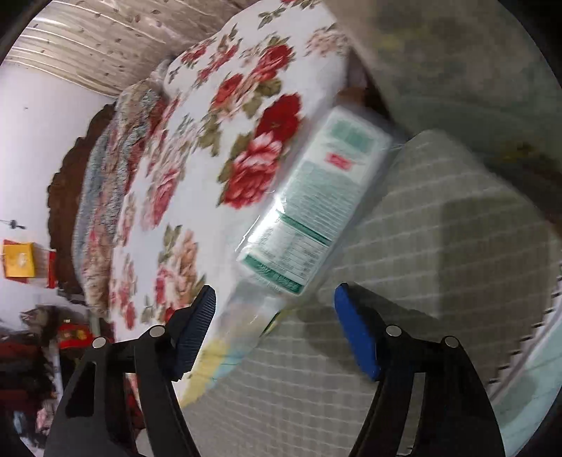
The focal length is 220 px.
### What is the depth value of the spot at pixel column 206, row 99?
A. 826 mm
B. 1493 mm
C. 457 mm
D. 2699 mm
C

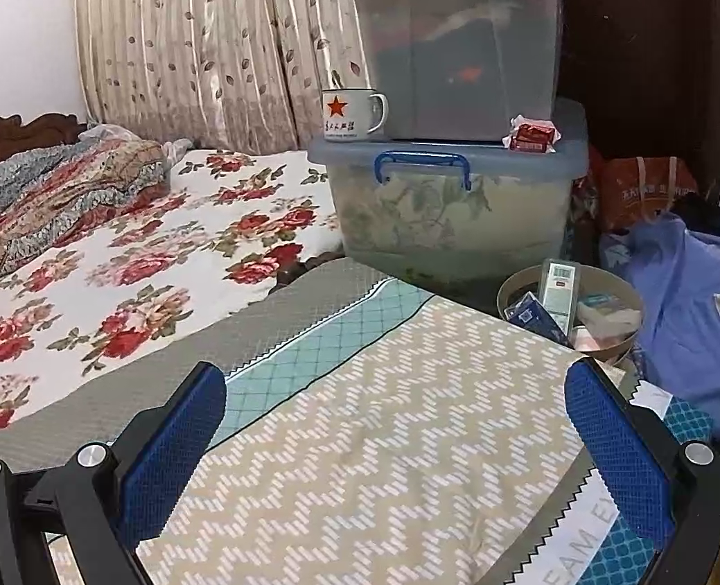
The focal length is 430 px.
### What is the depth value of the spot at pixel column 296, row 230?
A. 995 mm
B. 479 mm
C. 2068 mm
A

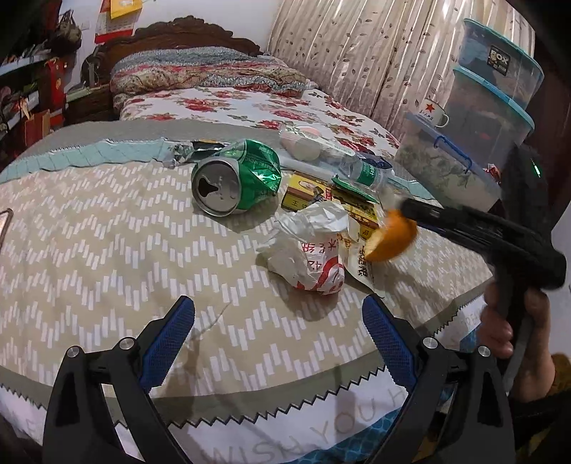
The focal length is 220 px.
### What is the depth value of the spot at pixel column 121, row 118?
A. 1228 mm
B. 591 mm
B

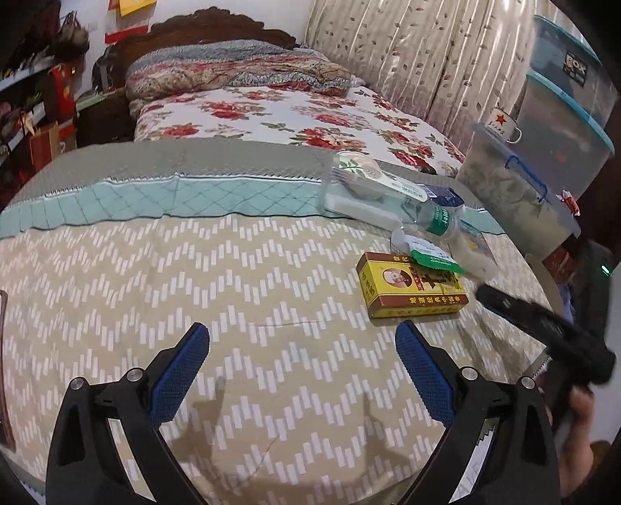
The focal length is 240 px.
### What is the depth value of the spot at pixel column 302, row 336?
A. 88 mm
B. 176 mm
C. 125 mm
B

